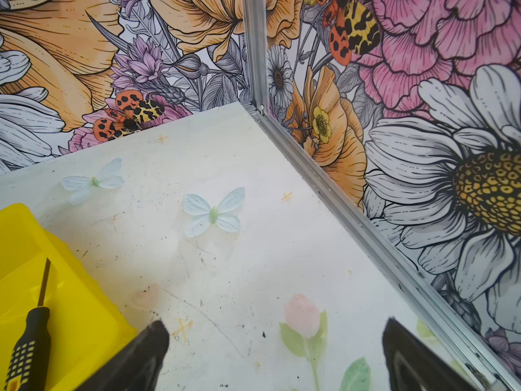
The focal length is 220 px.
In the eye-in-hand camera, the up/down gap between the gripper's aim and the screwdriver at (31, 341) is 13.9 cm down.
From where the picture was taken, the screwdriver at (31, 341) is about 23.4 cm away.
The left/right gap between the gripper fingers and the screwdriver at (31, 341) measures 25.9 cm left.
